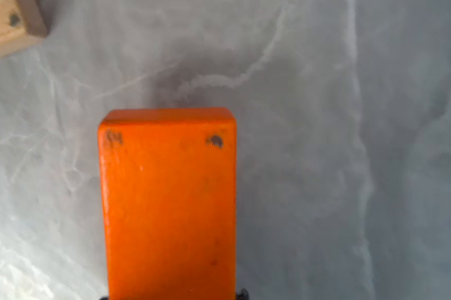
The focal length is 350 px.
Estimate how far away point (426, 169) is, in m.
0.104
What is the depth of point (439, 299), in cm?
10.9
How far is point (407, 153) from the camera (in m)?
0.103
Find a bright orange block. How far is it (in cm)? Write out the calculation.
Pixel: (168, 152)
Opposite edges: (108, 272), (234, 272)
Span in the image = 234 - 108 = 126 px
Actual span ≈ 2.9 cm
Depth = focal length · actual span / span in the image = 350 · 2.9 / 126 = 8.1 cm
